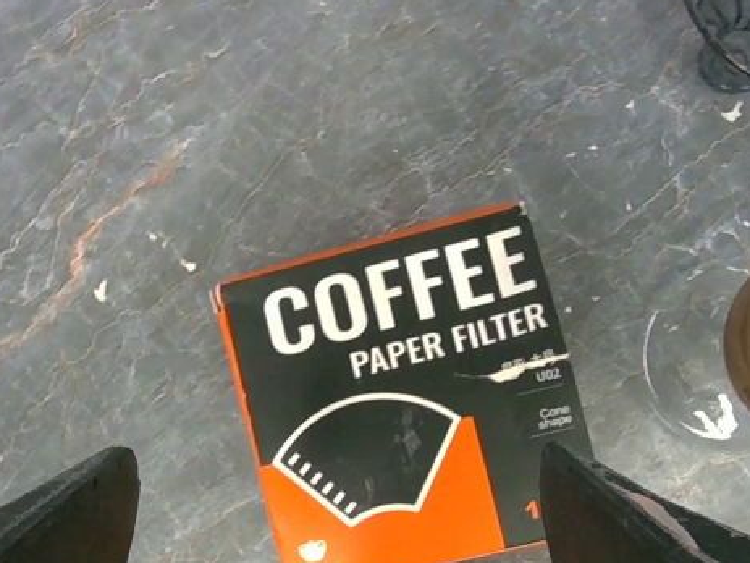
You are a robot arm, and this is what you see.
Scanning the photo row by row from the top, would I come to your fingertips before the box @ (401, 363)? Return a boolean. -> False
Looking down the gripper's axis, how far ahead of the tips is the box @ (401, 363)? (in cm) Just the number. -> 10
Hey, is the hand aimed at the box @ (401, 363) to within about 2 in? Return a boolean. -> False
